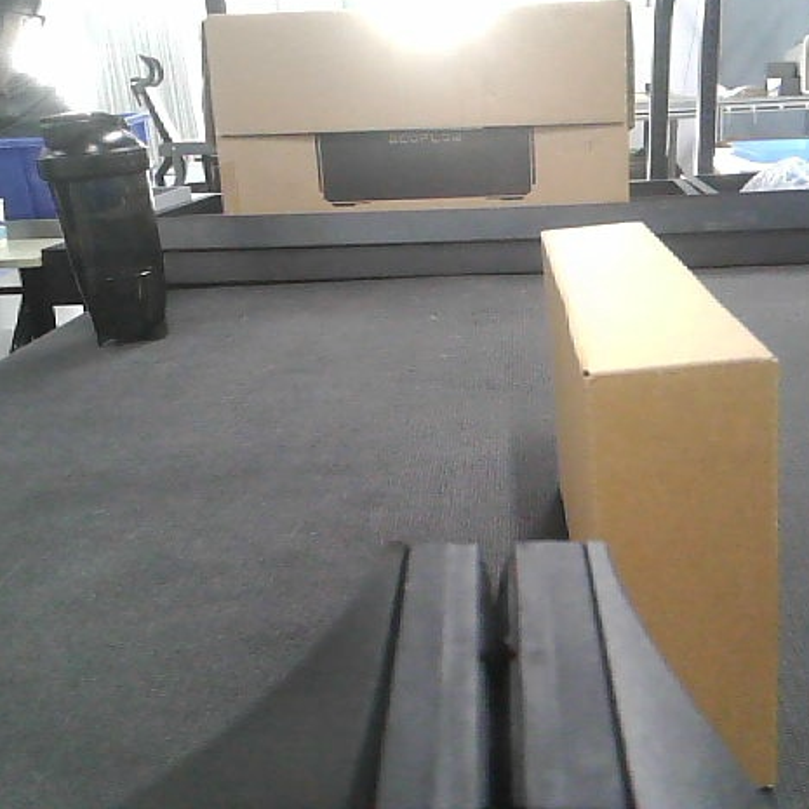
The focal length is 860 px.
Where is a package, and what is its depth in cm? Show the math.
Pixel: (334, 113)
Edges: (214, 117), (629, 100)
Size in the image = √((629 - 214)² + (117 - 100)²) = 415 px
Actual size ≈ 46.7 cm
Distance from the camera = focal length × actual size / size in the image = 860 × 46.7 / 415 = 96.8 cm
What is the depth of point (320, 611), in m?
0.394
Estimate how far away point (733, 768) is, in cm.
7.5
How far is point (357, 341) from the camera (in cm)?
78.0
